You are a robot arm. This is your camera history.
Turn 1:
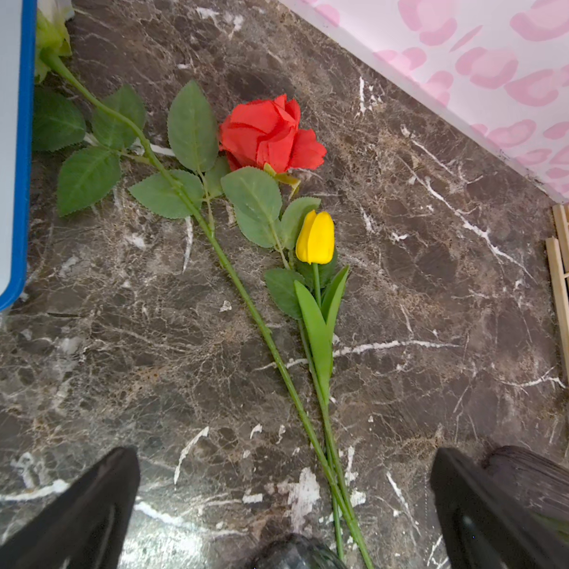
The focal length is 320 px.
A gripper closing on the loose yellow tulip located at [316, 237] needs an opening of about 31 millimetres.
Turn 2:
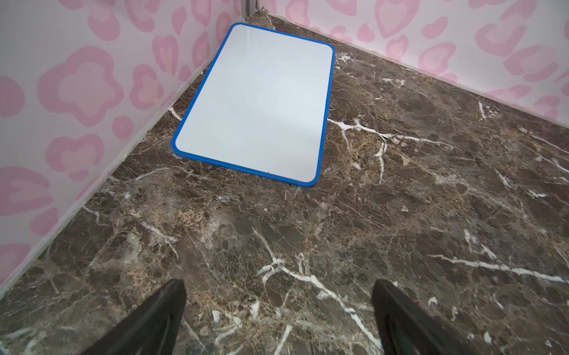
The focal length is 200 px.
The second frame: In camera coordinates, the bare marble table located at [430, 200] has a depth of 278 millimetres.
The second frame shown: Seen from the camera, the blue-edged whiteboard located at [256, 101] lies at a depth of 322 millimetres.
